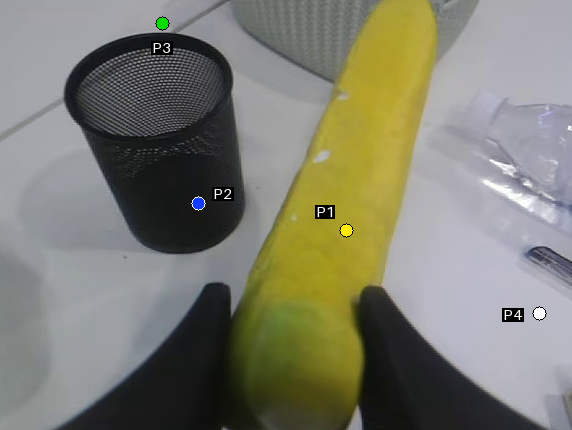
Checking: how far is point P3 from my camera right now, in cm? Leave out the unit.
43.8
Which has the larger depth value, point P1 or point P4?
point P4
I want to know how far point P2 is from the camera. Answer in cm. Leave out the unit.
26.3
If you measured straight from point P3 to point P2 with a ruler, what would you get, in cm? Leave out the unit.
25.4
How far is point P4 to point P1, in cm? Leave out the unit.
20.6
